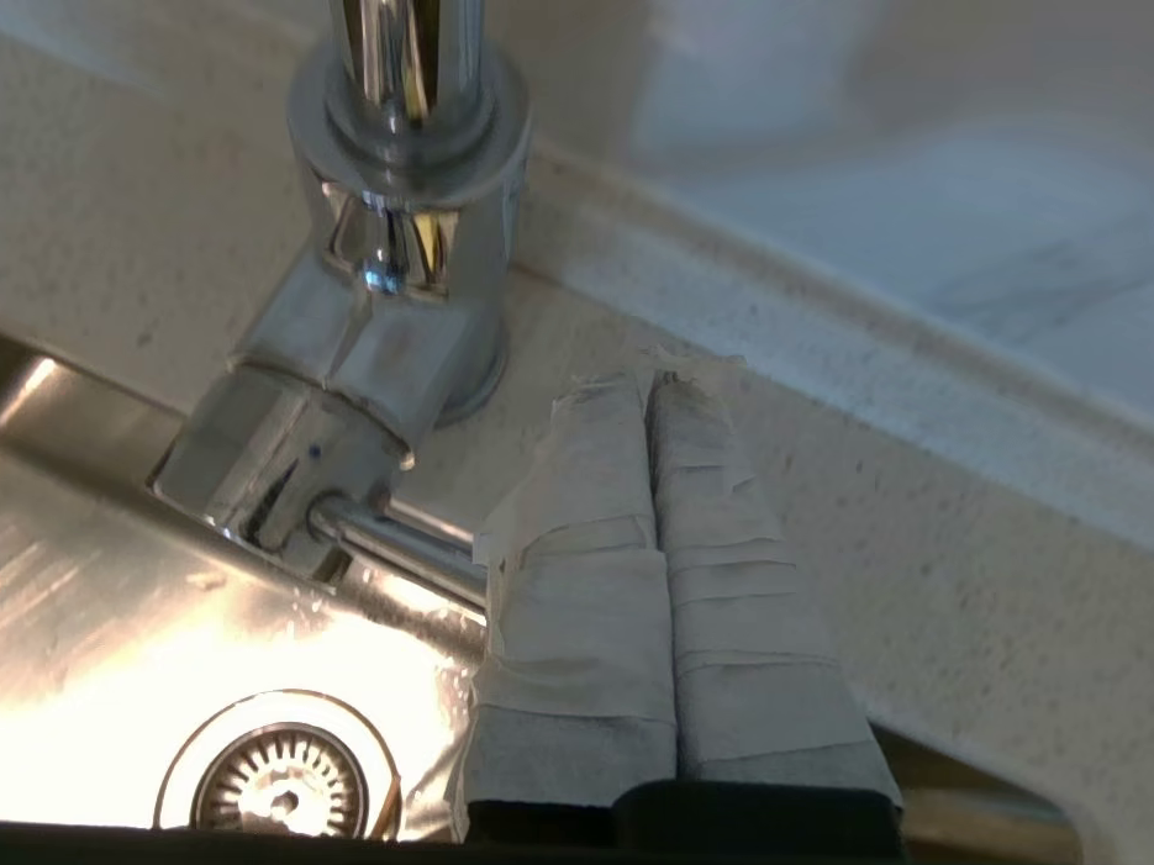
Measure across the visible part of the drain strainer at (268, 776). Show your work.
True span: about 7.6 cm
Endpoints: (207, 773), (362, 783)
Apparent span = sqrt((362 - 207)^2 + (783 - 773)^2) = 155 px
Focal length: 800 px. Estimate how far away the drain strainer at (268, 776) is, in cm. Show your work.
Depth = focal length * true span / apparent span = 800 * 7.6 / 155 = 39.2 cm
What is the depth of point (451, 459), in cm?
24.1
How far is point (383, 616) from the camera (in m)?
0.420
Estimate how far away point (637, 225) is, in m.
0.234
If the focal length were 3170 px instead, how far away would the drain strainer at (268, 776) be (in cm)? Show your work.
Depth = focal length * true span / apparent span = 3170 * 7.6 / 155 = 155.4 cm
